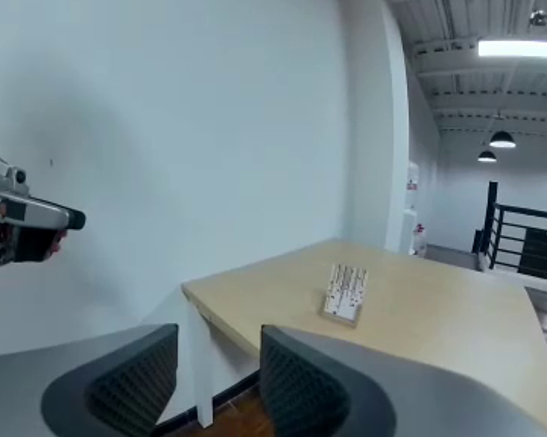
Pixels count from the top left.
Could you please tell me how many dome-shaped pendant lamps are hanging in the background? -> There are two dome-shaped pendant lamps hanging in the background.
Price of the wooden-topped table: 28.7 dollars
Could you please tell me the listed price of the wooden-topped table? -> The listed price of the wooden-topped table is 28.7 dollars.
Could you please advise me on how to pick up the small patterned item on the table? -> Grip it gently by its opposite sides and lift it straight up, without squeezing hard enough to crush it.
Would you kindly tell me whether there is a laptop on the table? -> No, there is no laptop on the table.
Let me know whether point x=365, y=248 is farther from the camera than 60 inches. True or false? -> false
